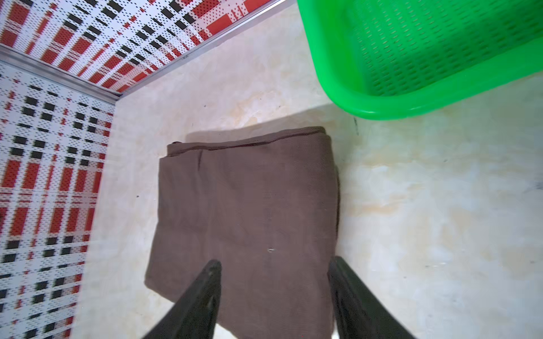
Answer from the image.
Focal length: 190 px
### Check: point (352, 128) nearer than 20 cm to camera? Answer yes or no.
no

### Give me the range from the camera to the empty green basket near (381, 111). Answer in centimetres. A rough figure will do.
~15 cm

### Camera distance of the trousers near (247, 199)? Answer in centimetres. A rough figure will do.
~27 cm

